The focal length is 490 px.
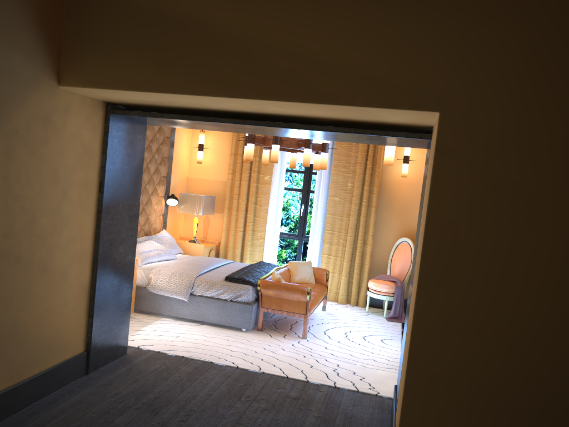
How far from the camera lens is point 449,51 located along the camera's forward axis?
2750 mm

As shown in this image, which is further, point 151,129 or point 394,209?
point 394,209

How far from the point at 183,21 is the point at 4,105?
1.19m

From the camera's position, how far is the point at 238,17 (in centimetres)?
302

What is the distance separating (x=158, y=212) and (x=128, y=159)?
317 cm

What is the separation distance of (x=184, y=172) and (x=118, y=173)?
4.12m

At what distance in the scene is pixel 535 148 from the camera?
267 centimetres

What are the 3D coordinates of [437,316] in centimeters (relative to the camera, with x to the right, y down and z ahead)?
(88, 53, 283)

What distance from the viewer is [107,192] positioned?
156 inches

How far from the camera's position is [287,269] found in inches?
268

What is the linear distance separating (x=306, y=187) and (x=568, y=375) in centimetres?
571

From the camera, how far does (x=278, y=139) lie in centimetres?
545

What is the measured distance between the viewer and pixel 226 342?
17.0 feet

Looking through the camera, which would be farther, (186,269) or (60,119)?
(186,269)

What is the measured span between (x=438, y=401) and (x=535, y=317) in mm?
725

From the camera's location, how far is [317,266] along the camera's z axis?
25.3 ft

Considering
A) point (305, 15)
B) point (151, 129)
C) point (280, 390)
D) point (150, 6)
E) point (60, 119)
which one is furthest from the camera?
point (151, 129)

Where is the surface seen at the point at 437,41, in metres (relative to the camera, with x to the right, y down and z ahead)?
(0.86, -1.02, 2.76)

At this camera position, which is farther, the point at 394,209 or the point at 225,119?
the point at 394,209

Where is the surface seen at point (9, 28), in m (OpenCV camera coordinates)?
(-1.61, -1.14, 2.87)

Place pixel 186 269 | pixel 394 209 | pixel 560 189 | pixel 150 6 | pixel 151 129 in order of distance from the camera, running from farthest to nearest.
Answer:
1. pixel 394 209
2. pixel 151 129
3. pixel 186 269
4. pixel 150 6
5. pixel 560 189

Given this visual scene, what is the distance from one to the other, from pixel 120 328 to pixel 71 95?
2.07 m

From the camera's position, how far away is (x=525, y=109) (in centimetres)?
267
